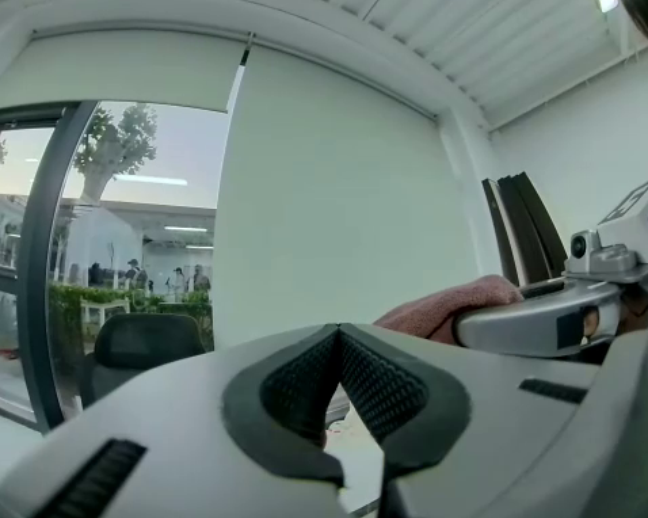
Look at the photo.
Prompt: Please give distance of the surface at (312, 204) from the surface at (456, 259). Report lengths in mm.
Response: 1161 mm.

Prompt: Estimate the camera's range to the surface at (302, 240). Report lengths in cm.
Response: 88.5 cm.

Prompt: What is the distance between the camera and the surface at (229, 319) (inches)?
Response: 28.8 in.

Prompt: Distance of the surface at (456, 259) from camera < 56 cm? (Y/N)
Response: N.

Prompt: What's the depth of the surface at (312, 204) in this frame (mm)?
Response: 922 mm.

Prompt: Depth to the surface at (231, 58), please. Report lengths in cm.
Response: 79.6 cm.

